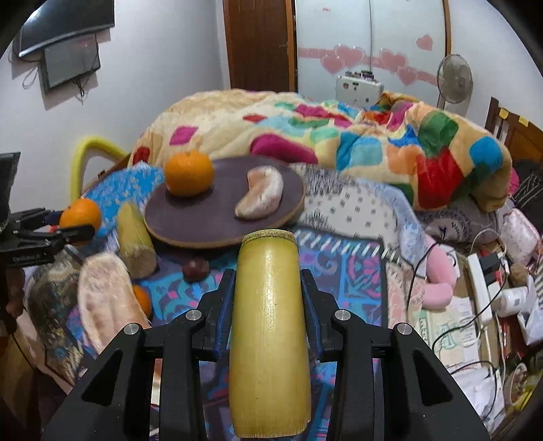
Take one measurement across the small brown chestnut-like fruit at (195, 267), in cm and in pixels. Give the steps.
Physical size ~ 1.9 cm
Edges: (192, 259), (200, 280)
Size in the image = sqrt((200 - 192)**2 + (280 - 259)**2) = 22 px
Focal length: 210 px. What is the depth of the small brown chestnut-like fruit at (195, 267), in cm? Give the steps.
Distance = focal length * physical size / size in the image = 210 * 1.9 / 22 = 18.1 cm
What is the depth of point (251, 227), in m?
0.20
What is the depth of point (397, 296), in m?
0.14
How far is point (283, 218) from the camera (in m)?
0.19
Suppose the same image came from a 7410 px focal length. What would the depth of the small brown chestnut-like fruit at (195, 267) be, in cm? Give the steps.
Distance = focal length * physical size / size in the image = 7410 * 1.9 / 22 = 640.0 cm
